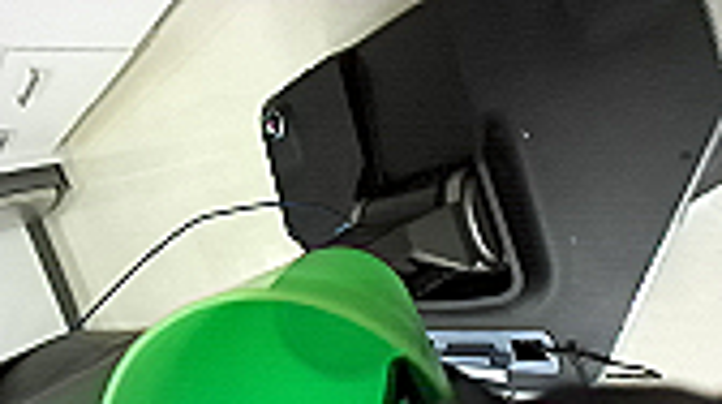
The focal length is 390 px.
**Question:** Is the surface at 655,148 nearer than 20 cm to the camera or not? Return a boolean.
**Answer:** false

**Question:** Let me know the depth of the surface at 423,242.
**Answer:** about 40.2 cm

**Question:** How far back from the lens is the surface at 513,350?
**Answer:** about 50.3 cm

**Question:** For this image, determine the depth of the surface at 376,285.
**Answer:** about 14.4 cm

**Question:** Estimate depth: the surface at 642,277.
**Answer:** about 40.7 cm

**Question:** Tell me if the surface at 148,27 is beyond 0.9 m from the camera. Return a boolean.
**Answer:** true

